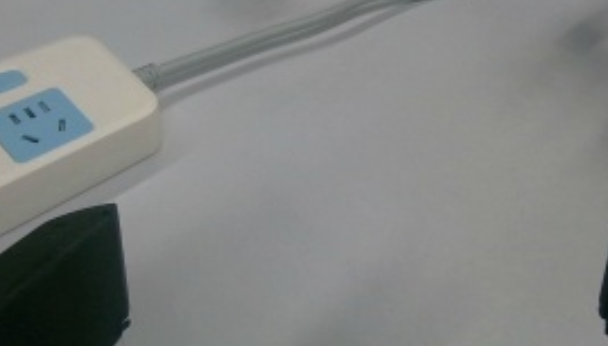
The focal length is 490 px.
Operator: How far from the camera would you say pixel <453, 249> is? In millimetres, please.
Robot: It's about 245 mm away.
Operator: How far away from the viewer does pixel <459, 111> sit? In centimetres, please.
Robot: I'd estimate 31.2 cm.
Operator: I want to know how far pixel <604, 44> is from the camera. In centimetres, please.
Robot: The depth is 39.1 cm.
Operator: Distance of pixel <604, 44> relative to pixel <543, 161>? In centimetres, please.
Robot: About 16.7 cm.
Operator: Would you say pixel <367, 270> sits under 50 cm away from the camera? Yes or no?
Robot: Yes.
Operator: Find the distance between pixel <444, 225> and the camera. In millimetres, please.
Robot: 254 mm or so.
